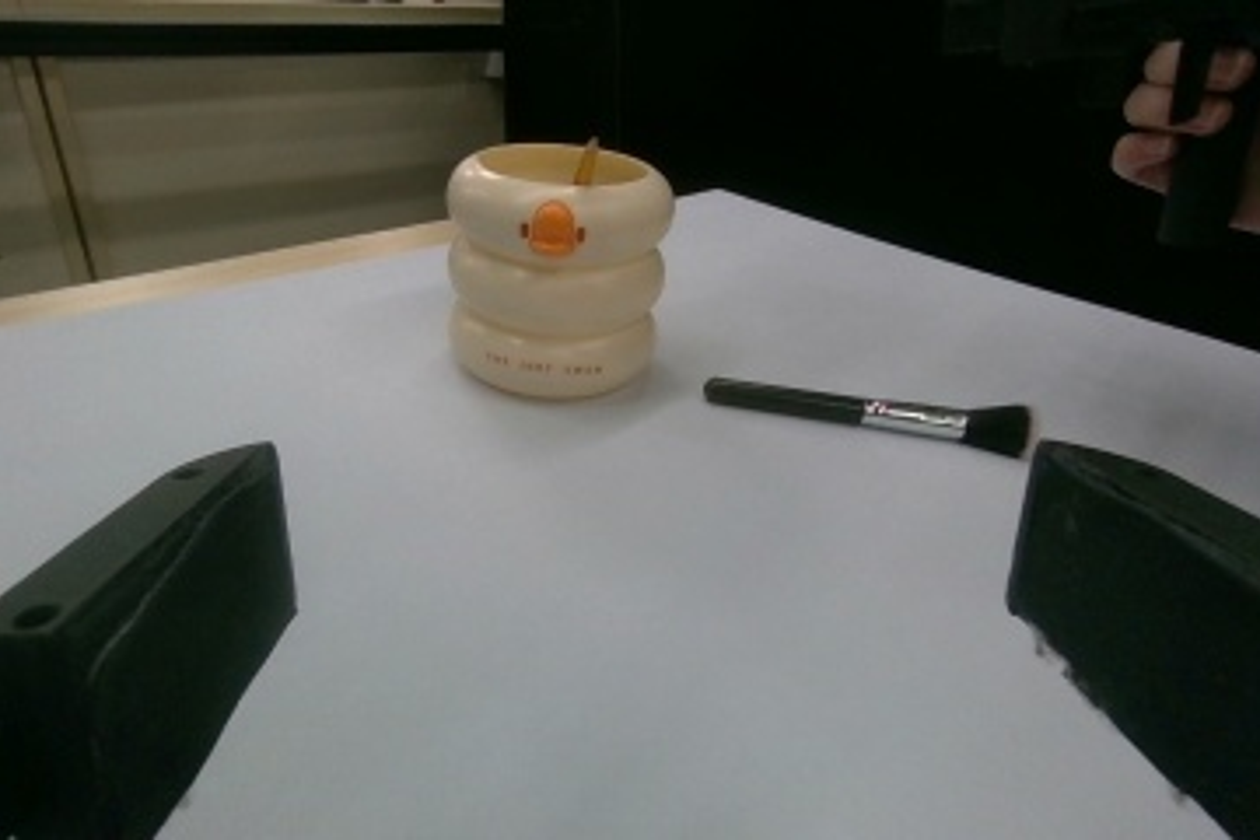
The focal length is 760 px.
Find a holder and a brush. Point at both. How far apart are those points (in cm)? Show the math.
Holder: pixel (558, 271), depth: about 32.2 cm
Brush: pixel (873, 414), depth: about 35.1 cm
Offset in the image plane: about 15.7 cm
Depth offset = 35.1 - 32.2 = 2.9 cm
Total distance = sqrt(offset in the image plane^2 + depth offset^2) = sqrt(15.7^2 + 2.9^2) = 16.0 cm
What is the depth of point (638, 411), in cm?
35.6
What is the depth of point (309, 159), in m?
1.61
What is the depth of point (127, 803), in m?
0.06
